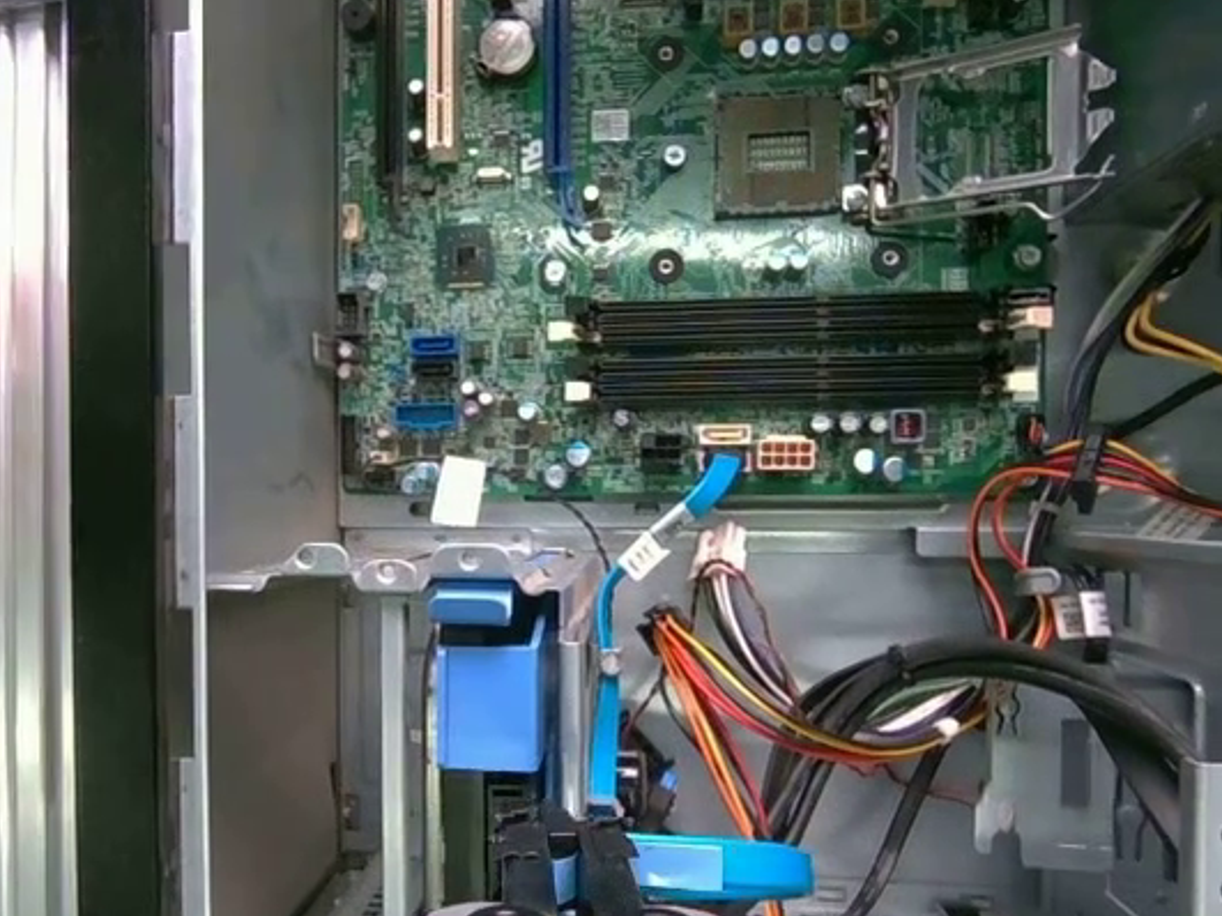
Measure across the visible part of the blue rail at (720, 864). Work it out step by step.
True span ≈ 1.1 cm
Opposite edges: (719, 904), (722, 837)
Apparent span = sqrt((722 - 719)^2 + (904 - 837)^2) = 67 px
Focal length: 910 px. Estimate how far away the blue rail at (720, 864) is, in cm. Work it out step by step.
Distance from the camera = focal length * true span / apparent span = 910 * 1.1 / 67 = 14.9 cm
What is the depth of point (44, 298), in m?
0.386
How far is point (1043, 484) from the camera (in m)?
0.299
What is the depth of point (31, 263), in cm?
38.7
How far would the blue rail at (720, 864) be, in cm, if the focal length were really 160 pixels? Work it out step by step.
Distance from the camera = focal length * true span / apparent span = 160 * 1.1 / 67 = 2.6 cm
